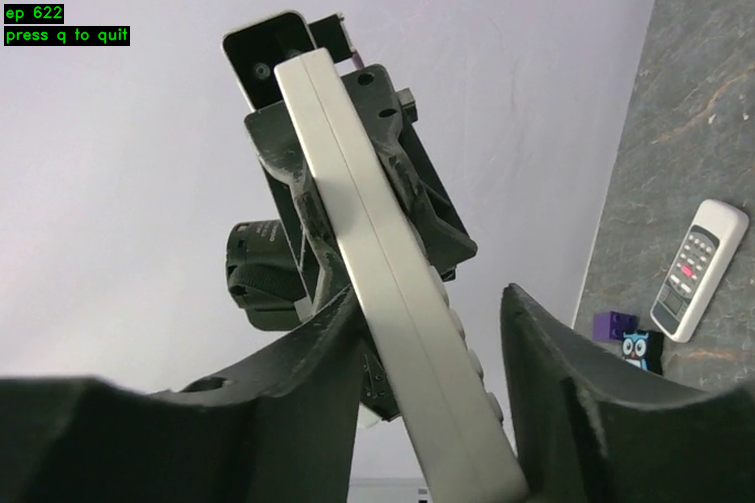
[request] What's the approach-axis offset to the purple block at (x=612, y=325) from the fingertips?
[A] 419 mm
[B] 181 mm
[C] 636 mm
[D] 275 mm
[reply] [B]
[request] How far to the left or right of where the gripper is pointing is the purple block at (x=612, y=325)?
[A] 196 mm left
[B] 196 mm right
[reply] [B]
